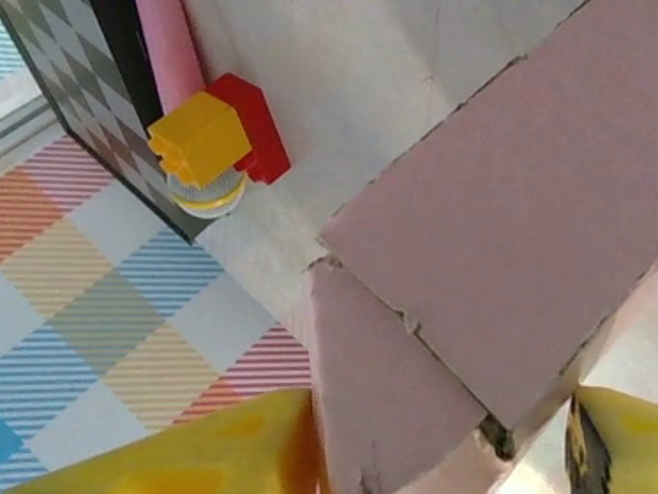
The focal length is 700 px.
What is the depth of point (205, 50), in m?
0.41
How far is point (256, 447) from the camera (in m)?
0.07
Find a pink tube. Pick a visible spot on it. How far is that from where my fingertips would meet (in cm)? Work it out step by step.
Where the fingertips would meet: at (442, 422), depth ≈ 9.3 cm
Pink tube: at (179, 74), depth ≈ 40.3 cm
Ahead = object depth - fingertip depth = 40.3 - 9.3 = 31.0 cm
Right of the fingertips ≈ -14.8 cm
Down from the fingertips ≈ -8.5 cm
Distance = √(ahead² + right² + down²) = √(31.0² + (-14.8)² + (-8.5)²) = 35.4 cm
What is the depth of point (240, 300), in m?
0.80
